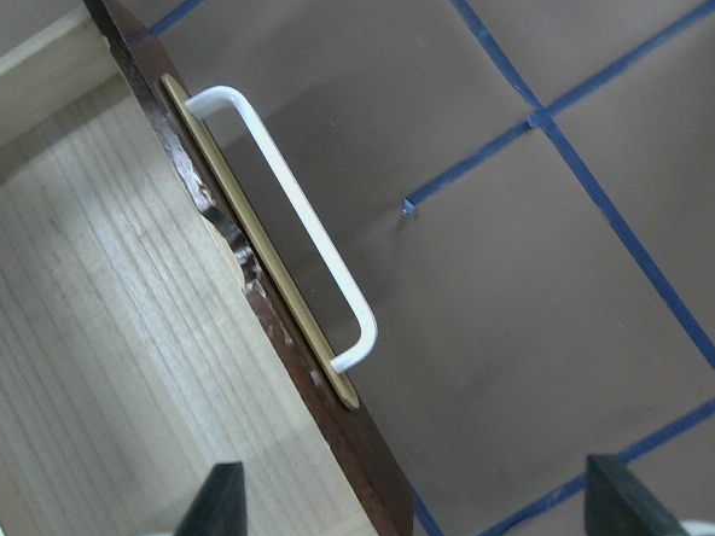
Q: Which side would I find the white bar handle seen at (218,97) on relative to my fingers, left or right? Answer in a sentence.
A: With respect to the fingers, the white bar handle seen at (218,97) is located on the left.
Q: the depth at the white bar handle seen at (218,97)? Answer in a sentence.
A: Looking through the camera, the white bar handle seen at (218,97) is about 30.0 cm away.
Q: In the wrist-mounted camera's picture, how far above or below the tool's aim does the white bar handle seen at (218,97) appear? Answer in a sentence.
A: To line the gripper up with the white bar handle seen at (218,97) in its own frame, it must move 13.8 cm up.
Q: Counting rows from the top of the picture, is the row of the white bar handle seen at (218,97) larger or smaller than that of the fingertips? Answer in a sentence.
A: The row number is smaller for the white bar handle seen at (218,97).
